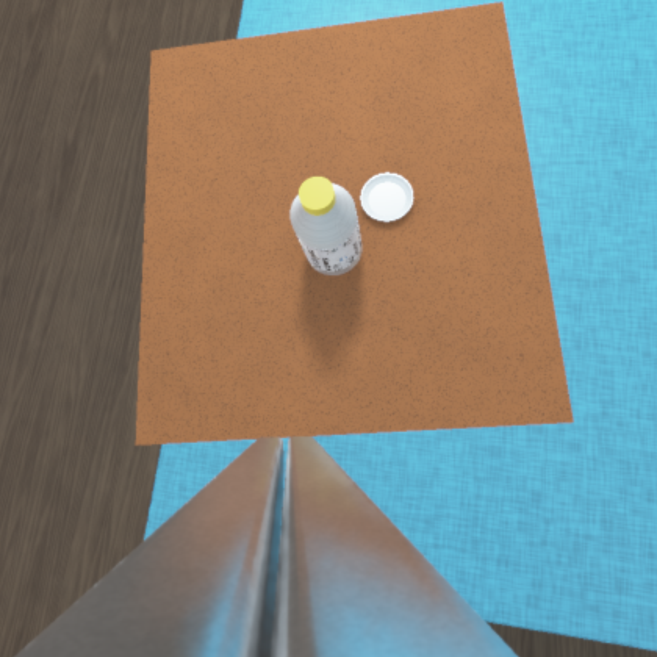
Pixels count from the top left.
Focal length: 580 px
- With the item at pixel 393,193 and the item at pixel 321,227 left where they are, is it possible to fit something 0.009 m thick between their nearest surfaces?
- Yes
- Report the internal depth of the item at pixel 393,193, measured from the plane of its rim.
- 0.006 m
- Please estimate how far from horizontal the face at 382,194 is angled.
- 0°
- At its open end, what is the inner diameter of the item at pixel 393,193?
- 0.052 m
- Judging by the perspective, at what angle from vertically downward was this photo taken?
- 14°
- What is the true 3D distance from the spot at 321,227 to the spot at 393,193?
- 0.149 m
